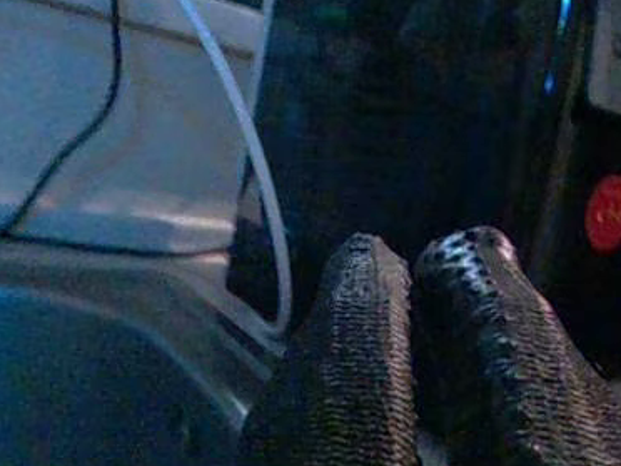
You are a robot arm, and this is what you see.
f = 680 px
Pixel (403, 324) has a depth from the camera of 0.074 m.
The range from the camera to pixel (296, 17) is 0.451 m.
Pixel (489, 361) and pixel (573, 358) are 0.009 m apart.
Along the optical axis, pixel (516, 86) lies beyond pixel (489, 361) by 0.221 m.
